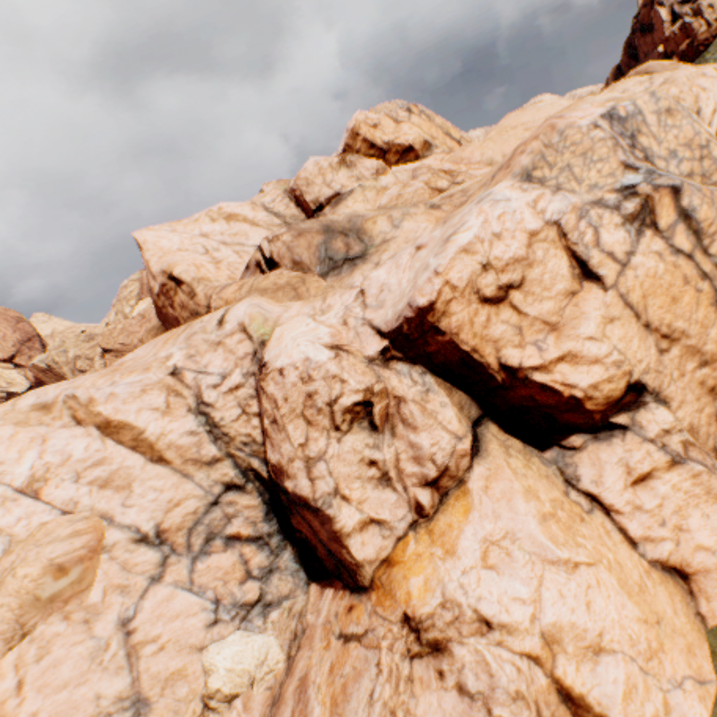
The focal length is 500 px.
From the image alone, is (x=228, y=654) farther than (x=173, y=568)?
No

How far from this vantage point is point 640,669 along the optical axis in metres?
13.8

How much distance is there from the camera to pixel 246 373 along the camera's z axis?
82.5 ft

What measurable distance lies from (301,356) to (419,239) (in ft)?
30.5

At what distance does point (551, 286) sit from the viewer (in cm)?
1915

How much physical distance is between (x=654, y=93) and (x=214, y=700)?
108 feet

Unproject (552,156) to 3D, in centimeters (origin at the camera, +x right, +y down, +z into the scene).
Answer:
(853, -873, 2217)

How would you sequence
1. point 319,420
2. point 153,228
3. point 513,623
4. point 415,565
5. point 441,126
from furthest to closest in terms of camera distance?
point 441,126 > point 153,228 > point 319,420 > point 415,565 > point 513,623

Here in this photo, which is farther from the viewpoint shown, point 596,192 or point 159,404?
point 159,404

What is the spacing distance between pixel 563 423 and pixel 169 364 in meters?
19.0

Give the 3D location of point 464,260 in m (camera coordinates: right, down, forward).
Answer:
(3.94, -3.54, 18.52)

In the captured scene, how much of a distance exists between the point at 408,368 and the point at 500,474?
5531mm

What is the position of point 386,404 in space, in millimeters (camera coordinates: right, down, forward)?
(1126, 1850, 19477)

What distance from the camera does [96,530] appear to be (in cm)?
2362

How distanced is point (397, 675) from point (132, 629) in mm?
13212

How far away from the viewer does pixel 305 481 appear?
20.4 meters

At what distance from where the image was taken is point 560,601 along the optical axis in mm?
14825

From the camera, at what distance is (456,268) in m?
18.4

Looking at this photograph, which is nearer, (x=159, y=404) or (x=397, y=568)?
(x=397, y=568)

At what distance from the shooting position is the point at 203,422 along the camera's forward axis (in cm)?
2501

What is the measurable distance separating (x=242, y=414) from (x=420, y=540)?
35.8 feet

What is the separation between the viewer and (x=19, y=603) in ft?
69.7

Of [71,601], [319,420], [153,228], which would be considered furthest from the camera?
[153,228]
